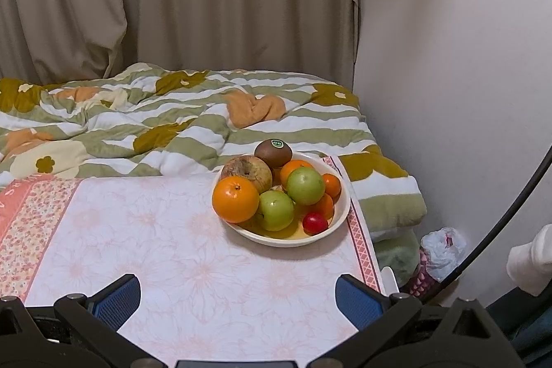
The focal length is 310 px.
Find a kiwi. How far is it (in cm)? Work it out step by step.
Position in the image: (273, 153)
Edge pixels: (261, 142), (286, 162)
Apparent size = √((286 − 261)² + (162 − 142)²) = 32 px
True size ≈ 4.9 cm
Depth = focal length × true size ÷ apparent size = 310 × 4.9 ÷ 32 = 47.5 cm
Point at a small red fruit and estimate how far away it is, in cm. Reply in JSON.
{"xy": [314, 222], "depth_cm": 40.3}
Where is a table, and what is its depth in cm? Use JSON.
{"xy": [165, 248], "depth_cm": 40.8}
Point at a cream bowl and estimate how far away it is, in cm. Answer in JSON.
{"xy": [337, 221], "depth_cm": 39.2}
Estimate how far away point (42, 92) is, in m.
1.03
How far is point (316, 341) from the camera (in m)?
0.31
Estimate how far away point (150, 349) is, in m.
0.31
